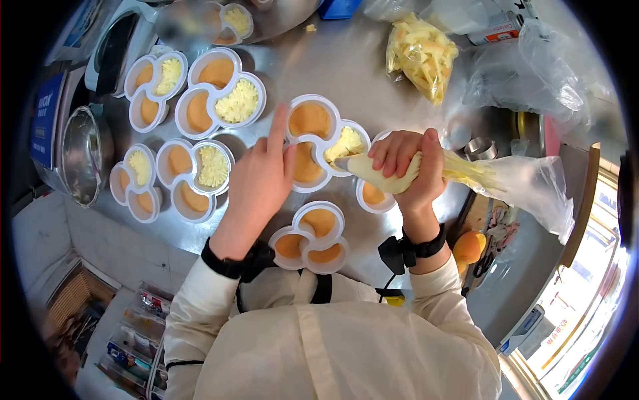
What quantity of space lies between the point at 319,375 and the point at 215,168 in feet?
1.016

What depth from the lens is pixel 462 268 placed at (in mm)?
479

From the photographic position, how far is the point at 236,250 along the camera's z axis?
0.742ft

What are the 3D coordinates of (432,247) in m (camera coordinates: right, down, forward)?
(0.148, 0.062, 0.246)

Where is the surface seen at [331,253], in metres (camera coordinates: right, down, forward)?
(0.017, 0.099, 0.386)

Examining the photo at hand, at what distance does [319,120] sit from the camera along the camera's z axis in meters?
0.302

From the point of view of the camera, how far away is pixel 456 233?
44.7 cm

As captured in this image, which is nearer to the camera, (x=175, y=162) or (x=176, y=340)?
(x=176, y=340)

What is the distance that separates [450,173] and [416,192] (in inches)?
1.58

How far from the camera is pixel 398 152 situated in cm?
19.5

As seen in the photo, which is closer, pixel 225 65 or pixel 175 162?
pixel 225 65

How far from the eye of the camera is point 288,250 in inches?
14.72

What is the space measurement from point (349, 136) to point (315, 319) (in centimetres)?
26.0

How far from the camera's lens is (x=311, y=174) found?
1.073ft

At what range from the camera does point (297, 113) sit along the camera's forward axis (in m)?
0.290

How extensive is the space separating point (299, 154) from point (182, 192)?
0.718ft

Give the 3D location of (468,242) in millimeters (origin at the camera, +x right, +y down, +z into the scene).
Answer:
(357, 100, 403)

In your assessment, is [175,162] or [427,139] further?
[175,162]

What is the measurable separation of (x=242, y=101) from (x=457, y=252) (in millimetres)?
559

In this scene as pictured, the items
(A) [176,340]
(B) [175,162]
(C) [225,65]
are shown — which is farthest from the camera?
(B) [175,162]

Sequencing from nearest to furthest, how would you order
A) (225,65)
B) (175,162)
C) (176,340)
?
(176,340) → (225,65) → (175,162)

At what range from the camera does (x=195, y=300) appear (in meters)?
0.211

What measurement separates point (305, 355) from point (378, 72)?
0.461 m
